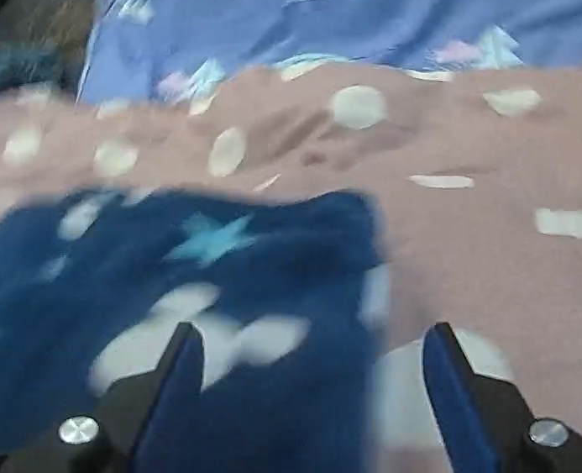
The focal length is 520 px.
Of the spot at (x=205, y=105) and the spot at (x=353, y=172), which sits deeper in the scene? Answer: Probably the spot at (x=205, y=105).
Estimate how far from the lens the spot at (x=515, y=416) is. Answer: Approximately 8.2cm.
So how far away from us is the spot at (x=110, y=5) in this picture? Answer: Roughly 112.9cm from the viewpoint.
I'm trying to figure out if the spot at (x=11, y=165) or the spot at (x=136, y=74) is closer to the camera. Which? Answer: The spot at (x=11, y=165), by the look of it.
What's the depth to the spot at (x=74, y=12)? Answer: Close to 119.2cm.
